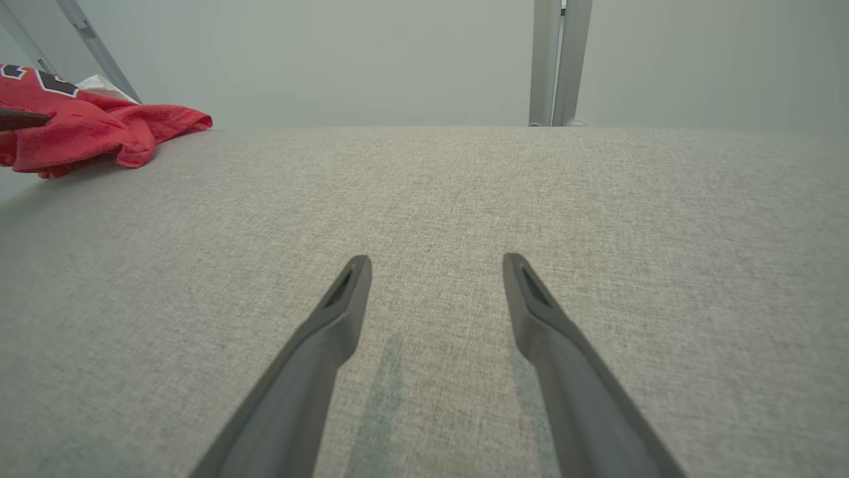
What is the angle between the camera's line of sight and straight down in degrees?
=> 48
